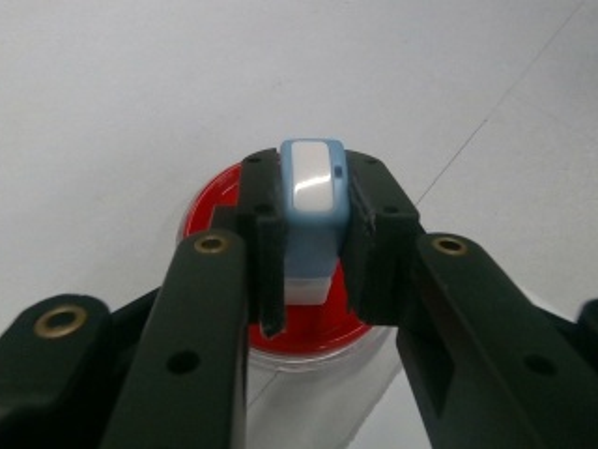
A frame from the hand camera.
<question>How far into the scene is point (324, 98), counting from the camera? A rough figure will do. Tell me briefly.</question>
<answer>Its depth is about 0.19 metres.</answer>
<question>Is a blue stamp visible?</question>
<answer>yes</answer>
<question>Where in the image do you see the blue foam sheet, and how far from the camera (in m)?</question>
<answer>I don't see the blue foam sheet anywhere in the frame.</answer>
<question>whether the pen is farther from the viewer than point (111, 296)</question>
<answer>This image doesn't seem to have a pen in it.</answer>
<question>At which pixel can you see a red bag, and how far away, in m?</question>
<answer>I don't see any red bag in this image.</answer>
